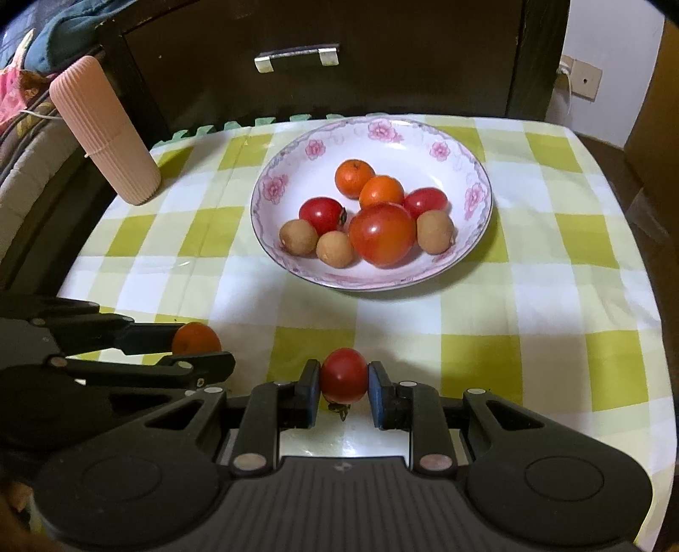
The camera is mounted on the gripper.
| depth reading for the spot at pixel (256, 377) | 19.9 cm |
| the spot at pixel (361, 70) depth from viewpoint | 26.8 cm |
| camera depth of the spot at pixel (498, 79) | 23.8 cm |
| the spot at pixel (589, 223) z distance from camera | 20.8 cm |
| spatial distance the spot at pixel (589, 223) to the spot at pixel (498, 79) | 17.1 cm |
